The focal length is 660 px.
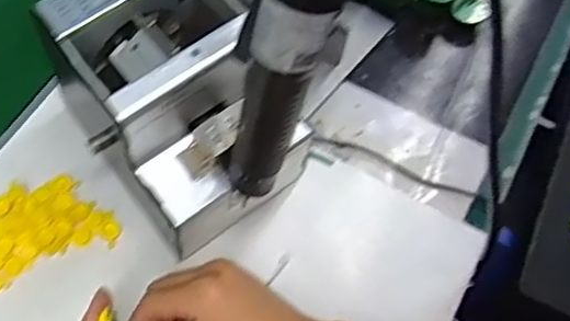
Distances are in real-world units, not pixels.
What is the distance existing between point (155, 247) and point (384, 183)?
0.195 m

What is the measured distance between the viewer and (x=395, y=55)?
24.71 inches

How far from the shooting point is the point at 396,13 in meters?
0.631

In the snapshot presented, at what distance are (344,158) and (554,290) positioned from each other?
0.636 feet

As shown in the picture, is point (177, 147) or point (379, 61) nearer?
point (177, 147)

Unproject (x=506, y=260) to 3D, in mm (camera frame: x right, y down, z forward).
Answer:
(221, 100, 741)

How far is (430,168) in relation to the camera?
57.4cm

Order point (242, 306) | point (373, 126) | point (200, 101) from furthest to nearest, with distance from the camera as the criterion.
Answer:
point (373, 126) → point (200, 101) → point (242, 306)

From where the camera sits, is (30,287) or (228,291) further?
(30,287)

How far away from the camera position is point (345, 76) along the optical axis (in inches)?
23.91

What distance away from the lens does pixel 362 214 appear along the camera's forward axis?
56.2 centimetres

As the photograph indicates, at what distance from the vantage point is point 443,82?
62.8cm

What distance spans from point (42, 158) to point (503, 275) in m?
0.485

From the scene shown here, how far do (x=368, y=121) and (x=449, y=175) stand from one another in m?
0.078

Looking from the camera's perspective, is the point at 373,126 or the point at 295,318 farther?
the point at 373,126

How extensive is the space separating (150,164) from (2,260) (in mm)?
153

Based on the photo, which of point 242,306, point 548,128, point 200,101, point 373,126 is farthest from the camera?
point 548,128

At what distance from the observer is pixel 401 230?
55.5 cm

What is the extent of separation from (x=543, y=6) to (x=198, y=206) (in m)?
0.413

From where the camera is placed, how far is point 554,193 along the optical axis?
0.629m

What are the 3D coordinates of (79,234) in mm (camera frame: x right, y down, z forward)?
(-166, 61, 518)

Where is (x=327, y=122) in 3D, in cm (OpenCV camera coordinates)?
(3.4, -3.4, 58.9)

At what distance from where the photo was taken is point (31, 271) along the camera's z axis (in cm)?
50.3
